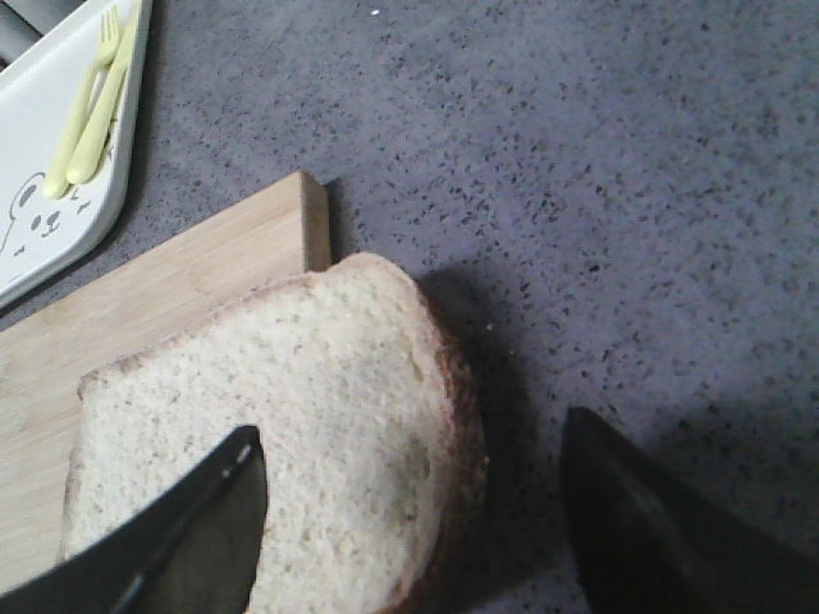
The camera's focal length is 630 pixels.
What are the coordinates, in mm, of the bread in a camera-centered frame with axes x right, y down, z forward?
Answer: (-18, 18, 168)
